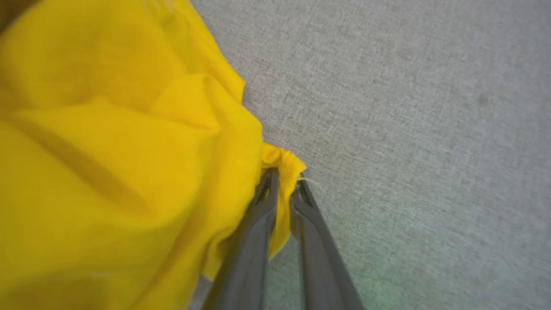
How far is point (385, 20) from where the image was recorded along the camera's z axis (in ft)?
0.356

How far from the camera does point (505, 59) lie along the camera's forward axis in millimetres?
101

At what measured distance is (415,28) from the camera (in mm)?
107

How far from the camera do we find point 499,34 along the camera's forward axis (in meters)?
0.103

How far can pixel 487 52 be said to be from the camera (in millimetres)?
103

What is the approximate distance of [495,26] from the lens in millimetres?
104

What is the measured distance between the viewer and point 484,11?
10.6 centimetres

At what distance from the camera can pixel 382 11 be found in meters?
0.109

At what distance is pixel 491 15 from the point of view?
10.6 centimetres
